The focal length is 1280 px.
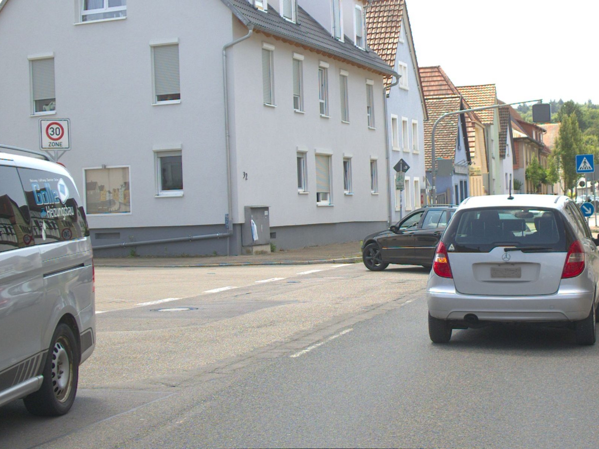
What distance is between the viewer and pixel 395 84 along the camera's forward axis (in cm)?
5088

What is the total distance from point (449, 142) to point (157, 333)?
51946 mm

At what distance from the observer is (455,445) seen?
8098mm

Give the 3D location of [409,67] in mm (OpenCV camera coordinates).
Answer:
(4671, -6596, 54272)

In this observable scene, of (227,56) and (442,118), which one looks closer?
(227,56)

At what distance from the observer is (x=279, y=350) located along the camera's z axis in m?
13.4

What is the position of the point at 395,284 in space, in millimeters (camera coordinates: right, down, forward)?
(1799, 1115, 23997)

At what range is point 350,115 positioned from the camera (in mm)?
45138

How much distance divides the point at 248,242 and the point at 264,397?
26015 millimetres

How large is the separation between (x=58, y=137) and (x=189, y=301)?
55.7ft

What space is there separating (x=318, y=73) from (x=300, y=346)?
28445mm

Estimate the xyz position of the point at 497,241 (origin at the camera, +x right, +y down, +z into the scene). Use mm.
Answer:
(2014, 170, 13034)

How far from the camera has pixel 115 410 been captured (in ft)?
31.1

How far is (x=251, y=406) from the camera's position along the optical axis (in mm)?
9690

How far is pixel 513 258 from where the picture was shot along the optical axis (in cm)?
1301

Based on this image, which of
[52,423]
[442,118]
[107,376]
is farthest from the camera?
[442,118]

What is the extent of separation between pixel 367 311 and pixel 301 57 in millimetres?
23117

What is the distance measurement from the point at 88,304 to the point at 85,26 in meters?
30.2

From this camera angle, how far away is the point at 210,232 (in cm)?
3659

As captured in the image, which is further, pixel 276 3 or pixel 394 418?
pixel 276 3

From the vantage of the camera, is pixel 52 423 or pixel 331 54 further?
pixel 331 54

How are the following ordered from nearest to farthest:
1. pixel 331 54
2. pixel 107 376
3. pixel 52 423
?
pixel 52 423 → pixel 107 376 → pixel 331 54

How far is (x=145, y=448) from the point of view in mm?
8145
